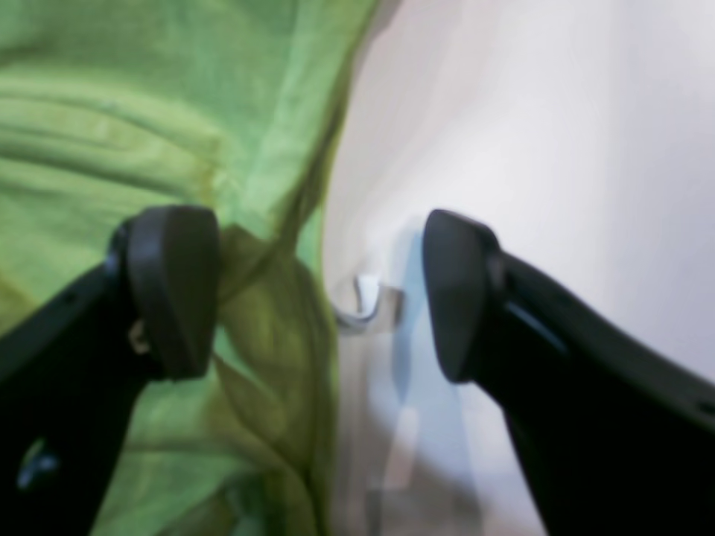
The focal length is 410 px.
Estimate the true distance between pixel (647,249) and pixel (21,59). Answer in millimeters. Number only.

173

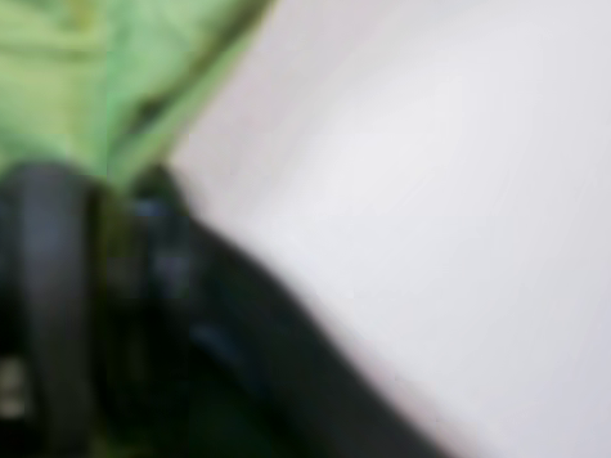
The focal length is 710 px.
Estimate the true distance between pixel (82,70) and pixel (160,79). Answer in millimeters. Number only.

12

